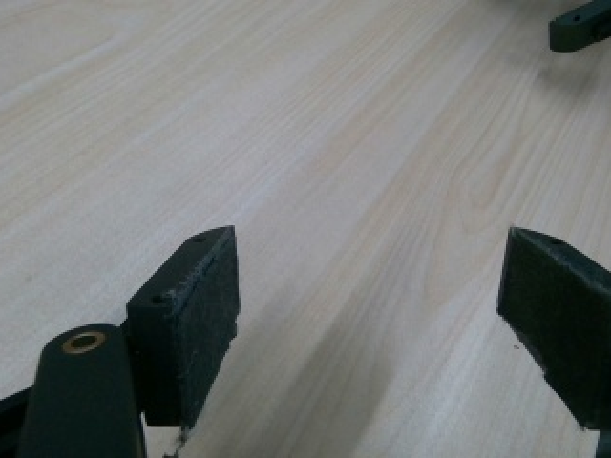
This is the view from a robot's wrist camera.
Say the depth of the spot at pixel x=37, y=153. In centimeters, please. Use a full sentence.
The spot at pixel x=37, y=153 appears at a camera distance of 14.0cm.
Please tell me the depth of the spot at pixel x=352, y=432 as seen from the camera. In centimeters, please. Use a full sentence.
Along the camera's viewing axis, the spot at pixel x=352, y=432 is 11.8cm out.
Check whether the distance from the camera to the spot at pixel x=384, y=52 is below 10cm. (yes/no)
no
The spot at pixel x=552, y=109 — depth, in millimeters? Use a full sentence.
Measured from the camera, the spot at pixel x=552, y=109 is 214mm away.
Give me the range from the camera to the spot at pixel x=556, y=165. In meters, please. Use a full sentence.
The camera is separated from the spot at pixel x=556, y=165 by 0.192m.
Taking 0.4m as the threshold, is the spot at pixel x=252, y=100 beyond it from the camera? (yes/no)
no
